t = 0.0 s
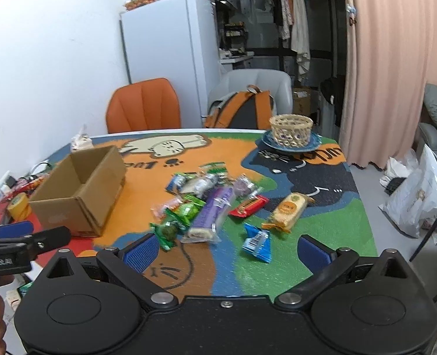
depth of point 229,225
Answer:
355 millimetres
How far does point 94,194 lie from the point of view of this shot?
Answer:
349 millimetres
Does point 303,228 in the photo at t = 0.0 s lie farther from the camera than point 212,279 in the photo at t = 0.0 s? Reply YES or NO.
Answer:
YES
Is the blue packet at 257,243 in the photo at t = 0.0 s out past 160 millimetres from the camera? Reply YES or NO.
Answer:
YES
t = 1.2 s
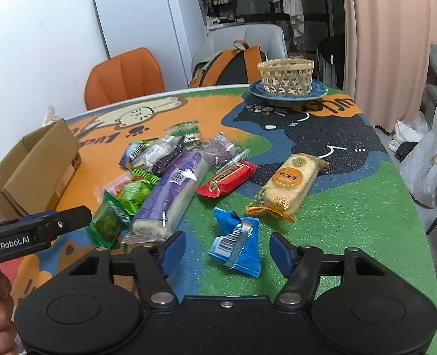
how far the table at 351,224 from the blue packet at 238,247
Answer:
113 millimetres
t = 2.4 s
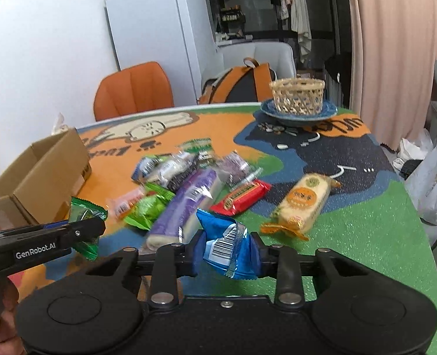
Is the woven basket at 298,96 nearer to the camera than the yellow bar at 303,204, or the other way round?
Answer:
the yellow bar
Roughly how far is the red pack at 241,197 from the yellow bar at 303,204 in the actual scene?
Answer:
68 millimetres
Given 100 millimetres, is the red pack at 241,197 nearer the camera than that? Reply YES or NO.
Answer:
NO
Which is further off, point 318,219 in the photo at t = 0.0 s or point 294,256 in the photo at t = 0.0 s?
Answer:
point 318,219 in the photo at t = 0.0 s
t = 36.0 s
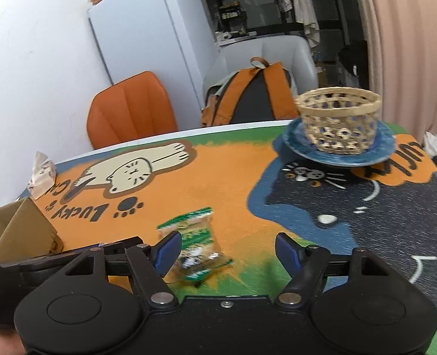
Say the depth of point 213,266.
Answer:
174 millimetres
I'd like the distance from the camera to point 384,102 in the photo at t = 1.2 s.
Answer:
1259 millimetres
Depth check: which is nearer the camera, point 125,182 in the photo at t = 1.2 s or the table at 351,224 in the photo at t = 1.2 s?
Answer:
the table at 351,224 in the photo at t = 1.2 s
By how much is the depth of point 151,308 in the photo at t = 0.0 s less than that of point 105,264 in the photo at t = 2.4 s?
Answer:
24 millimetres
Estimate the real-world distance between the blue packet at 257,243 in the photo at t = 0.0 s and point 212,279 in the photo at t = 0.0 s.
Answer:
79 millimetres
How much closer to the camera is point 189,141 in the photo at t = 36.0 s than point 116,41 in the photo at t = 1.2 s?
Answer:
582 millimetres
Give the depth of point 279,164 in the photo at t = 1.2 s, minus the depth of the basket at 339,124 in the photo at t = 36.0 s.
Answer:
56 millimetres
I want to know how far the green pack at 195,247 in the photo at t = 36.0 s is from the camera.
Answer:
185 millimetres
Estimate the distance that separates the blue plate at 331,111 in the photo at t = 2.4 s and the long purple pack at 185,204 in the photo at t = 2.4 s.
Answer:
334 millimetres
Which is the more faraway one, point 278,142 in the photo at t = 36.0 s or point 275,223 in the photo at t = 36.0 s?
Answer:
point 278,142 in the photo at t = 36.0 s
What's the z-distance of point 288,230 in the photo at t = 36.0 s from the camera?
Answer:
197 millimetres
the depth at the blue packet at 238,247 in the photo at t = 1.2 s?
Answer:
161 millimetres
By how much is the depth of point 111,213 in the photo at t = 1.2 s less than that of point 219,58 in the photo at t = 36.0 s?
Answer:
585 millimetres
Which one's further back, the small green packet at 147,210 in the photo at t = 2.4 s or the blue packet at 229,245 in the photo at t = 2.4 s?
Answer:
the small green packet
